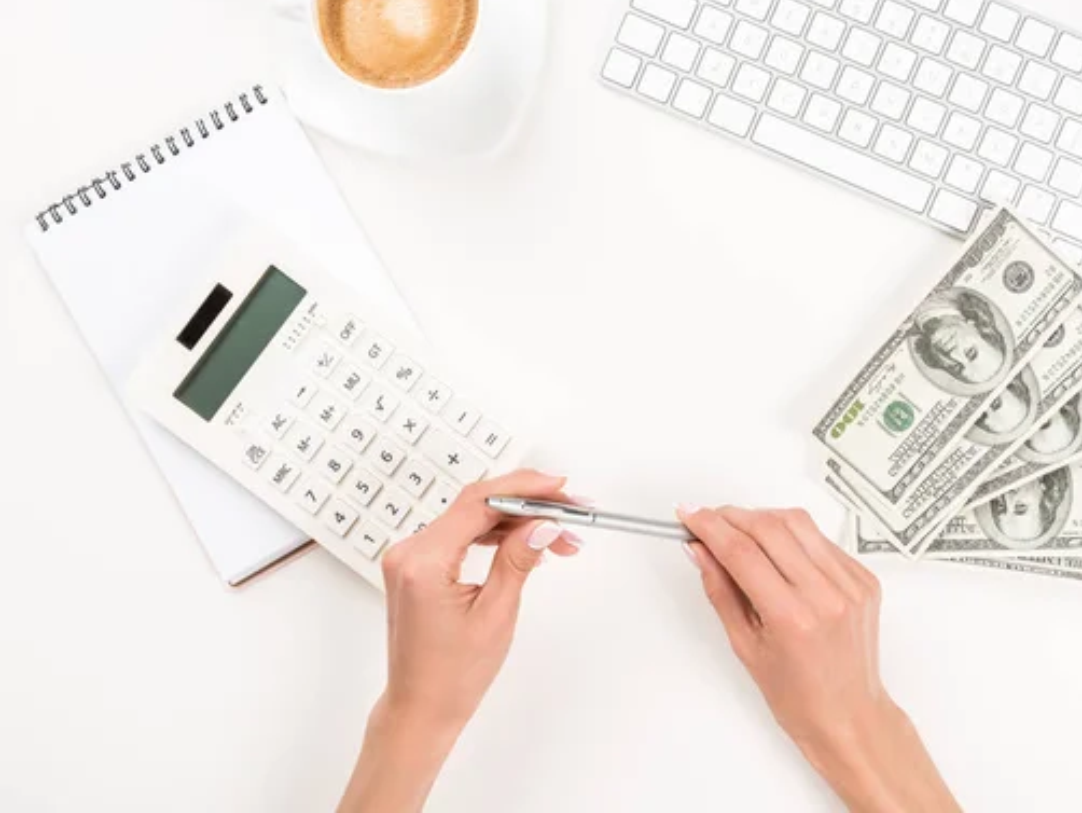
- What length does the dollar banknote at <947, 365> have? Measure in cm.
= 15.5
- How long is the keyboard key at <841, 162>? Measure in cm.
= 9.3
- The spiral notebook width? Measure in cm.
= 17.3
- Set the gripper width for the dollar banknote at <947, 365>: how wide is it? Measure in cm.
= 5.8
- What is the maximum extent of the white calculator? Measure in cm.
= 16.4
